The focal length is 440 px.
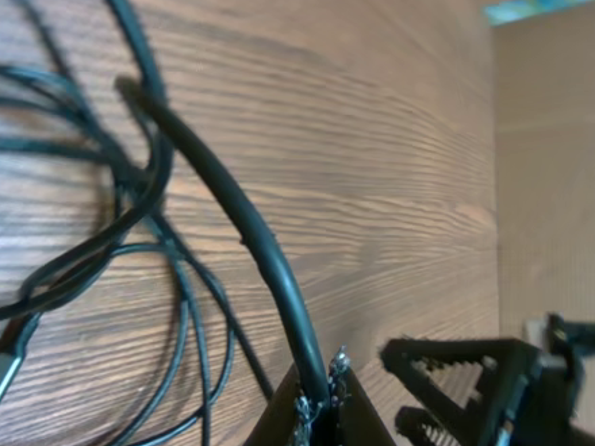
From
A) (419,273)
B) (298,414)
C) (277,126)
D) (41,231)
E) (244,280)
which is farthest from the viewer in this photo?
(419,273)

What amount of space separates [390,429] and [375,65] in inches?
15.40

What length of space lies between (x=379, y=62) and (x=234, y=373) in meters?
0.350

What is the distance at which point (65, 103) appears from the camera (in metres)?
0.217

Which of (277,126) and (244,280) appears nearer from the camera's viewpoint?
(244,280)

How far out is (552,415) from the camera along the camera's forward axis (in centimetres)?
22.0

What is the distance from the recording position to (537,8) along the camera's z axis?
79.8cm

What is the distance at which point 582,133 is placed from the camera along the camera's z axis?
75.4cm

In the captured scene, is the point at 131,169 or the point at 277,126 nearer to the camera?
the point at 131,169

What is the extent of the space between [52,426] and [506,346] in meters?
0.233

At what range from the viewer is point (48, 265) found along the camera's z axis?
0.684ft

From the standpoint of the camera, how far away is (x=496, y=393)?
218 mm

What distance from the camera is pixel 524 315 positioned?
81.6 cm

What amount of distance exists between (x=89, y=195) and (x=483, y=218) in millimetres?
699

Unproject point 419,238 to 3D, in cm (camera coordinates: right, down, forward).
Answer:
(15.4, 1.9, 54.2)

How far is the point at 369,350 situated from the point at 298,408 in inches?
15.28

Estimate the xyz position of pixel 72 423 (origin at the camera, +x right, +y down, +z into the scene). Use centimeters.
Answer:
(-10.7, 9.6, 21.4)

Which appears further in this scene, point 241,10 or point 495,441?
point 241,10

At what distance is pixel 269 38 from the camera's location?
0.333 metres

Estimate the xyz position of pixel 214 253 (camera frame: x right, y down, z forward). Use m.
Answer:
(-0.052, 0.019, 0.285)

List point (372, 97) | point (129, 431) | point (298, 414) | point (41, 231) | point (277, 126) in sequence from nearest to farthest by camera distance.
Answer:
point (298, 414) → point (41, 231) → point (129, 431) → point (277, 126) → point (372, 97)

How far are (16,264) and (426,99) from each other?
509 millimetres

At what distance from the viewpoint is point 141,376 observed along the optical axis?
0.796 feet
